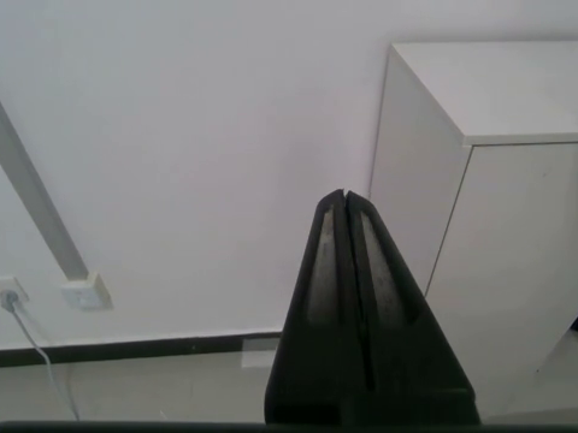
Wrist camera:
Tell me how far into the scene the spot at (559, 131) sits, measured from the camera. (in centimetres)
Approximately 31.7 centimetres

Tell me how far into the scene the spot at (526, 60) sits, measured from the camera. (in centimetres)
Approximately 45.5 centimetres

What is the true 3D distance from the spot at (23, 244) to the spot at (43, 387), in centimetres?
Approximately 41.2 centimetres

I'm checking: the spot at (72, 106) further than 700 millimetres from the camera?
No

